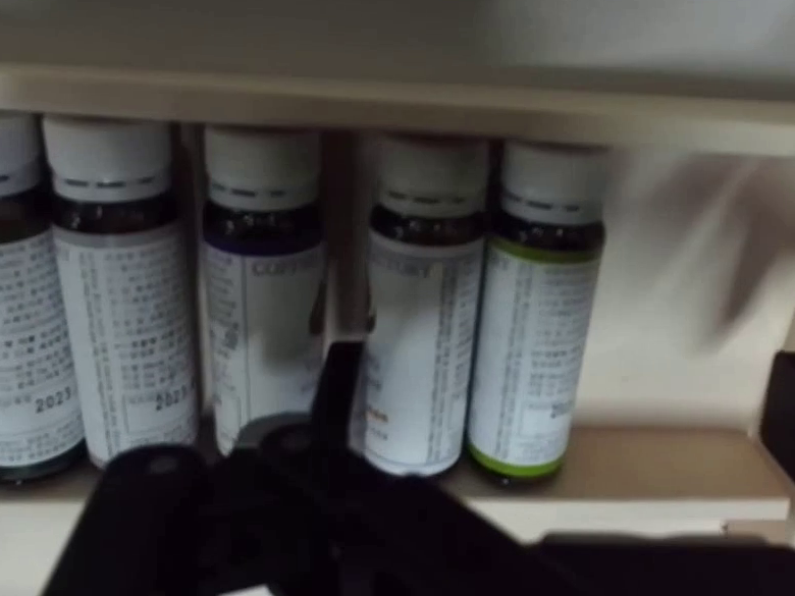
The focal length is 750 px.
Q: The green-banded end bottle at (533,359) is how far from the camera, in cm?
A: 15.6 cm or so.
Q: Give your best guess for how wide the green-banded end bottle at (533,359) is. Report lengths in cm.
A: Roughly 2.3 cm.
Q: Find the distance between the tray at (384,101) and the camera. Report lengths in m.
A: Approximately 0.130 m.
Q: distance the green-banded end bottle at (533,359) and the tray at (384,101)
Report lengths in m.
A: I'd say 0.062 m.
